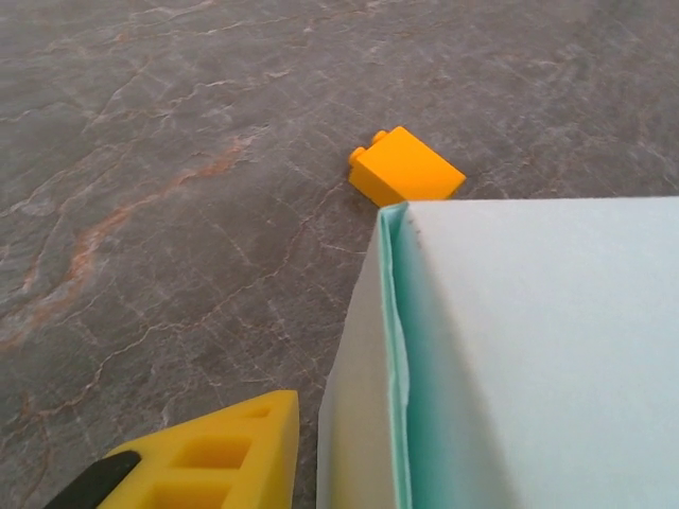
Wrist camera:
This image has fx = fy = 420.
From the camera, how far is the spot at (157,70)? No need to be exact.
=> It's roughly 0.19 m from the lens.
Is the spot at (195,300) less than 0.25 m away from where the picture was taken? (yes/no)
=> yes
